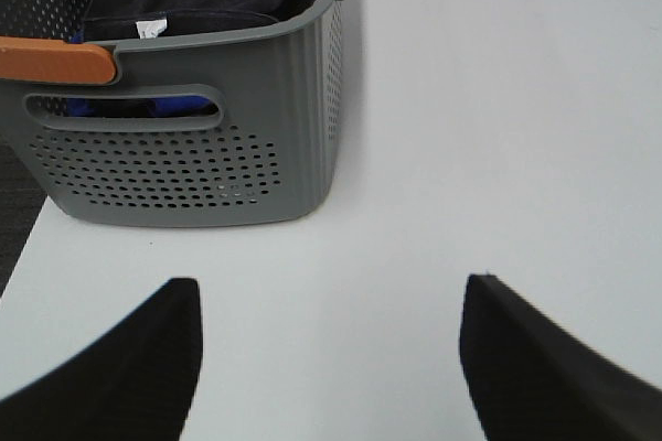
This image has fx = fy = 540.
the orange handle seen at <45, 57> distance (gripper tips)	25 cm
left/right shift for the grey perforated basket seen at <201, 152>	8 cm left
